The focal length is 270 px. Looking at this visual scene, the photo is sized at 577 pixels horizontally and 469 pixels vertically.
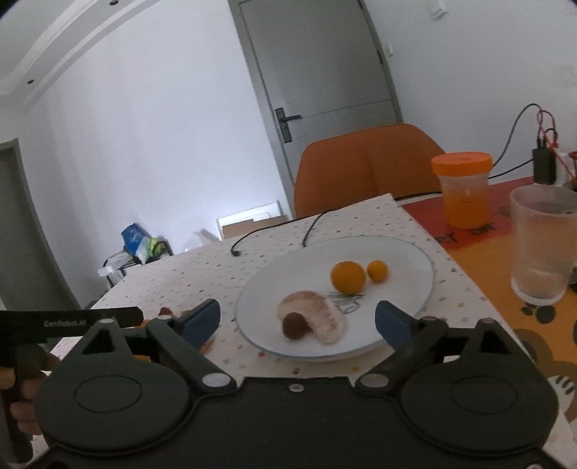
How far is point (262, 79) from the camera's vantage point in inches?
59.10

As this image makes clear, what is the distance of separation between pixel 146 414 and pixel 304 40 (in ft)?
6.20

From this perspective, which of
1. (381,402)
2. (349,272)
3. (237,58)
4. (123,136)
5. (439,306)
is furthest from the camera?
(123,136)

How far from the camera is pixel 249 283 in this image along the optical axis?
1.018ft

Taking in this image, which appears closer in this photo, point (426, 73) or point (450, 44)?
point (450, 44)

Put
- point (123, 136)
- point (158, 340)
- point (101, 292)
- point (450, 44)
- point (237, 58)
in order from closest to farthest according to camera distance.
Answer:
point (158, 340) → point (450, 44) → point (237, 58) → point (123, 136) → point (101, 292)

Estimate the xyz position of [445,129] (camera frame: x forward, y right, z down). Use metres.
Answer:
(1.066, 0.706, -0.523)

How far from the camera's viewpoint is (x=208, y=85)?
59.74 inches

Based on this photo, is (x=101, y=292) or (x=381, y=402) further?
(x=101, y=292)

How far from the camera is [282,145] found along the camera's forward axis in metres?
1.66

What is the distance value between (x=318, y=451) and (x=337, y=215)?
528 mm

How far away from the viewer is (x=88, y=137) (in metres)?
1.61

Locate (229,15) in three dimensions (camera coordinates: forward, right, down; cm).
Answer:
(131.8, -46.0, -152.6)

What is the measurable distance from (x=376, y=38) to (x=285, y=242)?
165.6 cm

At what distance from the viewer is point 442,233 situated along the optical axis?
0.37 meters

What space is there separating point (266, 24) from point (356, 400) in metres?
1.95

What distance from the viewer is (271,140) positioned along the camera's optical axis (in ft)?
5.41

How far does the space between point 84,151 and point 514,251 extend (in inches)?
101.52

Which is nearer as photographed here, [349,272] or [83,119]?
[349,272]

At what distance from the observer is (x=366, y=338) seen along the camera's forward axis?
22.3 centimetres

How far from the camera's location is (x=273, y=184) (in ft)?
5.81

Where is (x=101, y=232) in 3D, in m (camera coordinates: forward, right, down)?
(1.922, -1.719, -0.065)

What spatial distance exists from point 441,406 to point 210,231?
77.44 inches
